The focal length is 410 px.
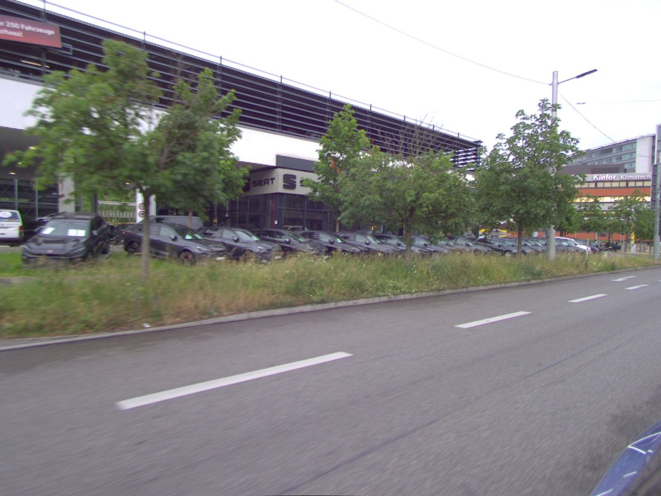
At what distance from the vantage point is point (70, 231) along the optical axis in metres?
13.3

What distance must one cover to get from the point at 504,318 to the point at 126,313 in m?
7.54

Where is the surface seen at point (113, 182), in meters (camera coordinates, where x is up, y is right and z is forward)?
(1.18, -4.04, 7.45)

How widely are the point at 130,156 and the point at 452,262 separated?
41.3 feet

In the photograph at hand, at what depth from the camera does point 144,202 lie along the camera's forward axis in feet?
28.4

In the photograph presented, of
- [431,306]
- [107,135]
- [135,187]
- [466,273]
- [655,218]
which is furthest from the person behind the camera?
[655,218]

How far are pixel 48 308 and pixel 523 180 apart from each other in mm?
19026

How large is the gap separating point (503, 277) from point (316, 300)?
1011cm

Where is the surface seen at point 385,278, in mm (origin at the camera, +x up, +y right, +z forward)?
(-945, 1767, 13453)

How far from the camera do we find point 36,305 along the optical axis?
6.86 meters

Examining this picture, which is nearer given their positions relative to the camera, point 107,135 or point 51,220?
point 107,135

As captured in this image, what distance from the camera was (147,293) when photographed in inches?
309

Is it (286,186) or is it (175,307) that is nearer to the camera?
(175,307)

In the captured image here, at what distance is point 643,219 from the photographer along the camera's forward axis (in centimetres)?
3434

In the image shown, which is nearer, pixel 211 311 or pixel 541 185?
pixel 211 311

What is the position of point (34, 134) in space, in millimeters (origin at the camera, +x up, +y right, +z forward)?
(2151, -5826, 7789)

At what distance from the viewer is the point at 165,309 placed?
25.6ft

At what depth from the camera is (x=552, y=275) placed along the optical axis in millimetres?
19554

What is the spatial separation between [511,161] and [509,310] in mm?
12047

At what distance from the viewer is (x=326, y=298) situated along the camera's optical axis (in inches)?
399

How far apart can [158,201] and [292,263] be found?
3.68 meters

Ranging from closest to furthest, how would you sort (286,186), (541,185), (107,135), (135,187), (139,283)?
(107,135) → (139,283) → (135,187) → (541,185) → (286,186)

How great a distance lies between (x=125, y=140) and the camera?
7.06m
